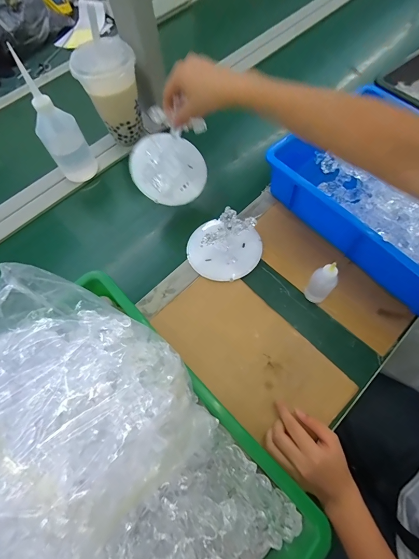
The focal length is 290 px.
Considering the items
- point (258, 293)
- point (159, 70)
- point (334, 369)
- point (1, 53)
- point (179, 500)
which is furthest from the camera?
point (1, 53)

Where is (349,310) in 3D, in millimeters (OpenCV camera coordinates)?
(222, 49, 459)

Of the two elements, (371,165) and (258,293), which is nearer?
(371,165)

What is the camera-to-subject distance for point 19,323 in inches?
11.77

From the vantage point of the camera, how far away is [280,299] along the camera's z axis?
472 millimetres

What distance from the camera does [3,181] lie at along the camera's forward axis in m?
0.95

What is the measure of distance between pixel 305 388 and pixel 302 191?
0.30m

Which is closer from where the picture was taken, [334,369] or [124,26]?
[334,369]

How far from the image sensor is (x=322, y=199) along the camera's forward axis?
0.44m

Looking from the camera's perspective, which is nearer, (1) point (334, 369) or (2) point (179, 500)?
(2) point (179, 500)

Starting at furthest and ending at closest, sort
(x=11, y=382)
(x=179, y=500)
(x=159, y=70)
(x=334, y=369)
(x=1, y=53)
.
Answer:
(x=1, y=53) → (x=159, y=70) → (x=334, y=369) → (x=179, y=500) → (x=11, y=382)

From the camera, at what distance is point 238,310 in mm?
459

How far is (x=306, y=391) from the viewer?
415 millimetres

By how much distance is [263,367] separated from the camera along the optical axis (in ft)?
1.40

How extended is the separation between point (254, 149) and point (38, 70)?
71.6cm

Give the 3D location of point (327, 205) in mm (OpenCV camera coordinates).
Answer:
(178, -112, 435)

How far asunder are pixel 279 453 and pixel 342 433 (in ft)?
0.86

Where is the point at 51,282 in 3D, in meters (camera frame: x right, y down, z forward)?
(-0.175, 0.003, 0.319)

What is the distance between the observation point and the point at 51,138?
52.3 cm

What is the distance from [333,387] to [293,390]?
5.6cm

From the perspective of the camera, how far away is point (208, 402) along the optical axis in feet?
1.09

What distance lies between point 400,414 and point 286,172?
1.479 ft

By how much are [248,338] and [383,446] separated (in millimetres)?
319
